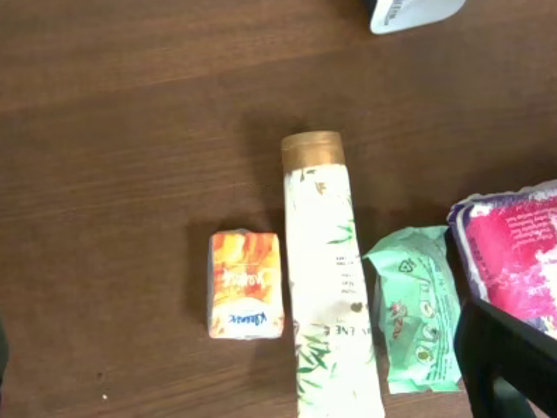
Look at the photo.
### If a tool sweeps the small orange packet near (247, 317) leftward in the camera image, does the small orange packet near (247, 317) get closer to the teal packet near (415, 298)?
no

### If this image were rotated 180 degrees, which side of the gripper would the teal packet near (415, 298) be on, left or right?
left

